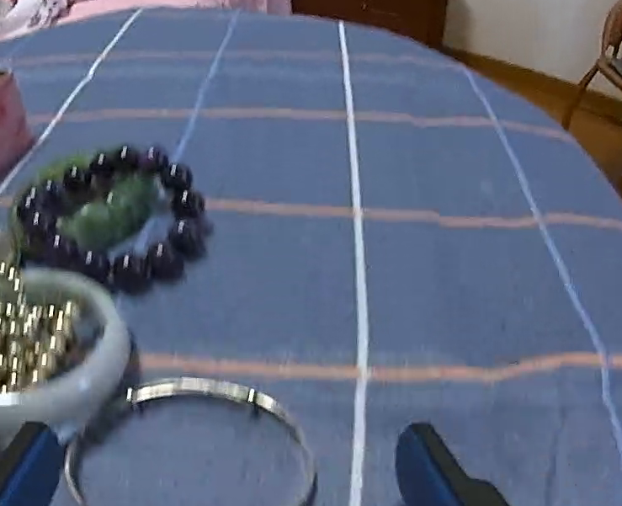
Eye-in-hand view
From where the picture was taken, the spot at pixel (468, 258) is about 22 cm away.
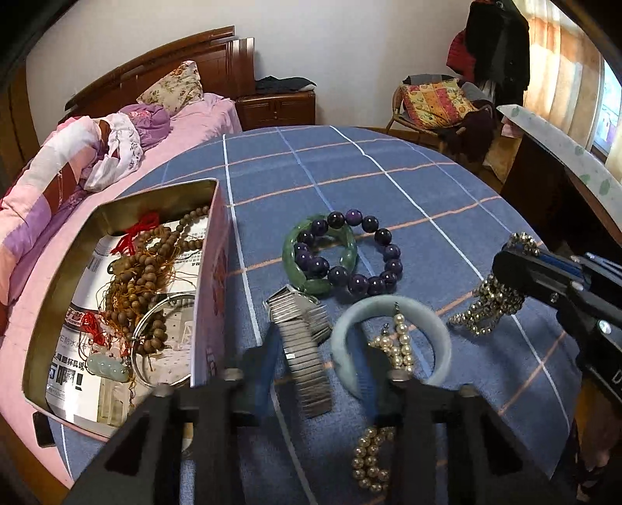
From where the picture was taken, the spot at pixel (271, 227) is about 21 cm away.
